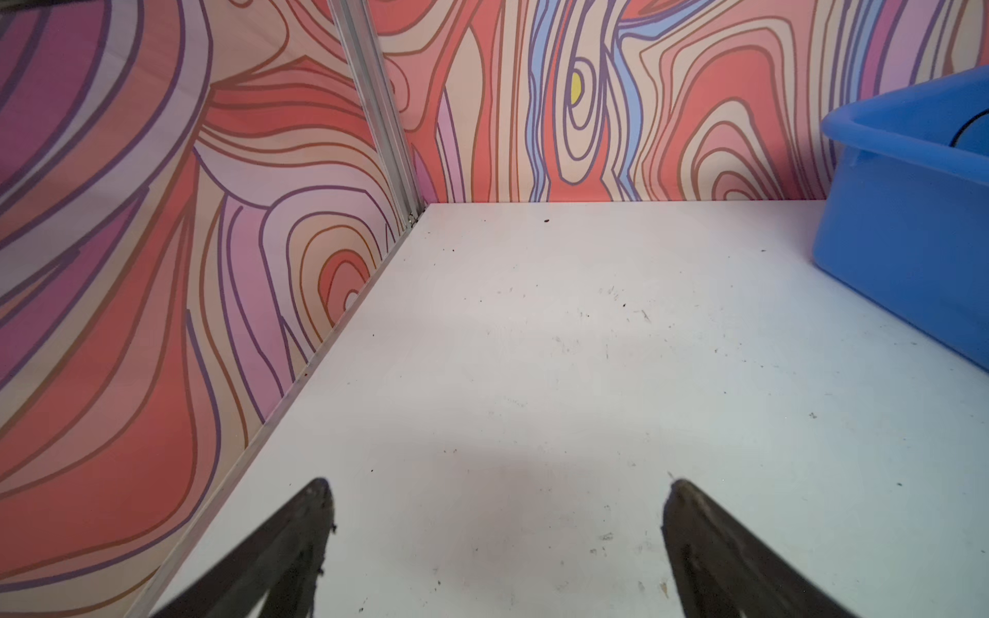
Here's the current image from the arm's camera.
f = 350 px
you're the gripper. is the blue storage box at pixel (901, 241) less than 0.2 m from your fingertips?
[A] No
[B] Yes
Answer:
[A] No
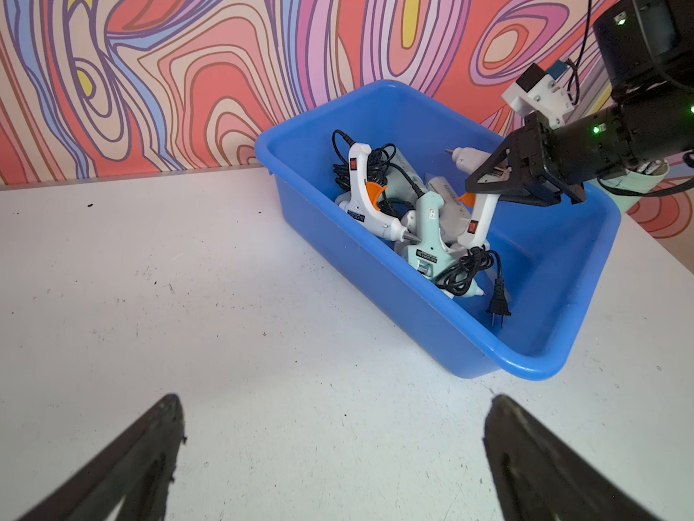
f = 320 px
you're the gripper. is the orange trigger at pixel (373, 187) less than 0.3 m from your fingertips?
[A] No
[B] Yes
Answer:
[A] No
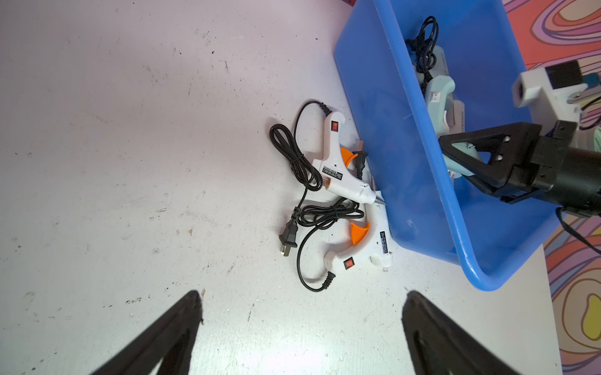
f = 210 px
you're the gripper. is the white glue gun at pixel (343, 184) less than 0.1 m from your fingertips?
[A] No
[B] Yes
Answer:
[A] No
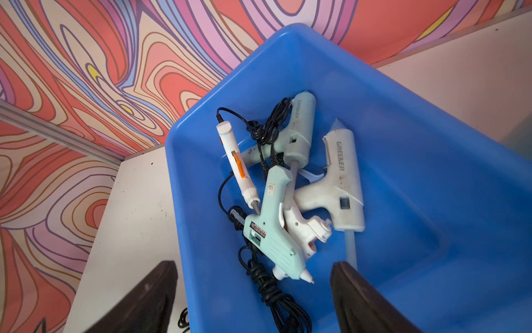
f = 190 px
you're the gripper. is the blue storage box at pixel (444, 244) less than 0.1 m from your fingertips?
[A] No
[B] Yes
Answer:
[A] No
